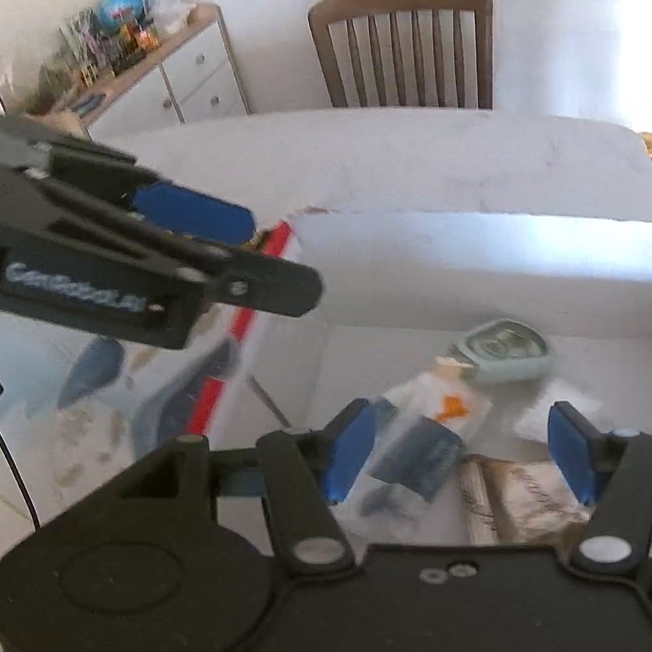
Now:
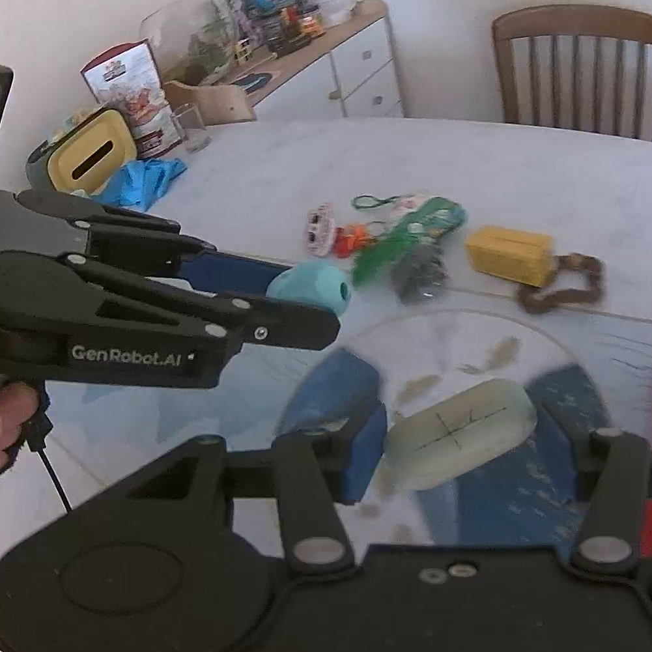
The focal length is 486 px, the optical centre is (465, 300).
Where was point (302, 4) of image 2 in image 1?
[142, 19]
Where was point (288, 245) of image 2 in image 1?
hidden
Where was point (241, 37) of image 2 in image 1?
[89, 59]
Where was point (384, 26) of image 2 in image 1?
[218, 29]
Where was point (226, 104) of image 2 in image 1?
[65, 129]
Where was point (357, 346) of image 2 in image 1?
hidden
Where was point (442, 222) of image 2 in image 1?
hidden
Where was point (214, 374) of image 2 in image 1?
on the gripper
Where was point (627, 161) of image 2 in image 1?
[367, 132]
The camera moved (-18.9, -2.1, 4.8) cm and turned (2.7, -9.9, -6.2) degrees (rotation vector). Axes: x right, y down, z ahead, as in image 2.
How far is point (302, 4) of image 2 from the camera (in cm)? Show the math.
In image 1: (142, 19)
Lens distortion: too large to triangulate
Estimated depth ≈ 104.1 cm
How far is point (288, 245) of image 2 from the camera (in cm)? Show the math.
In image 1: hidden, so can't triangulate
Estimated depth ≈ 50.0 cm
